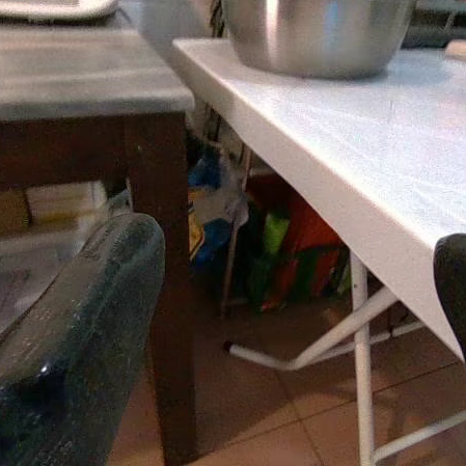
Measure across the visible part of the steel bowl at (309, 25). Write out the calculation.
Actual span ≈ 21.5 cm
Endpoints: (225, 20), (405, 32)
Span in pixels = √((405 - 225)² + (32 - 20)²) = 180 px
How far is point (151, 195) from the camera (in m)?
0.46
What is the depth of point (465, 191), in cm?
26.1
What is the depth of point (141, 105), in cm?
38.7
